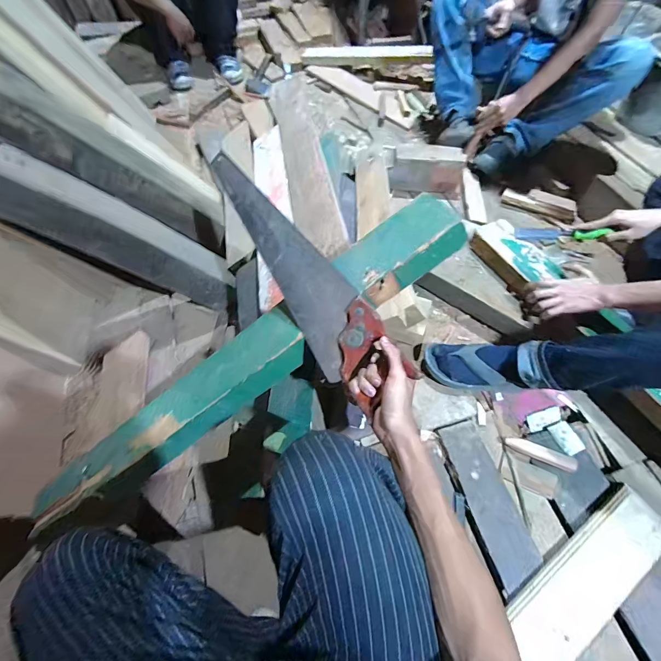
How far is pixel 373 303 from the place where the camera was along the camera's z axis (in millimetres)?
531

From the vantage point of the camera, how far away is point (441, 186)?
113.3 cm

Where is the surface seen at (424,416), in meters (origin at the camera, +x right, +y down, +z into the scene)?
(0.221, 0.202, 0.793)

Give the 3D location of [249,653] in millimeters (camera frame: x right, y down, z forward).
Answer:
(-86, 343, 360)

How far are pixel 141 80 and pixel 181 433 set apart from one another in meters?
1.603

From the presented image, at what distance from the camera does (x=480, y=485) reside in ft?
2.310

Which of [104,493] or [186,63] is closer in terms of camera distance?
[104,493]

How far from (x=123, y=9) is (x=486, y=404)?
6.849ft

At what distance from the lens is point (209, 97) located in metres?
1.388

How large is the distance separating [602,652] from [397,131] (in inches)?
61.12

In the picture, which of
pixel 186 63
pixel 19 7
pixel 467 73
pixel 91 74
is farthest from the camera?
pixel 186 63

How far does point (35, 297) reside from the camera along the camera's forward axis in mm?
737

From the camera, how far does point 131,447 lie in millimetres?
589

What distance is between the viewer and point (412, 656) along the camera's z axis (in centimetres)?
30.5

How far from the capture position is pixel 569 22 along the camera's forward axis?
3.265ft

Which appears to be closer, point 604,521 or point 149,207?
point 604,521

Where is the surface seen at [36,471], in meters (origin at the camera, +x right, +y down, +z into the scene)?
(-0.624, 0.300, 0.721)

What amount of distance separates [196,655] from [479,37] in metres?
1.502

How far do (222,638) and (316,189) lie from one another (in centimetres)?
80.7

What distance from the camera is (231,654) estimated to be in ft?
1.186

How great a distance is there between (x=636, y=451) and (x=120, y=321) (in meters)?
1.280

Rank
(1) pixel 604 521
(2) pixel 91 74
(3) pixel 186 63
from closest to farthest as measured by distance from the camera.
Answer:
1. (1) pixel 604 521
2. (2) pixel 91 74
3. (3) pixel 186 63

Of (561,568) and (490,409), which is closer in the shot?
(561,568)
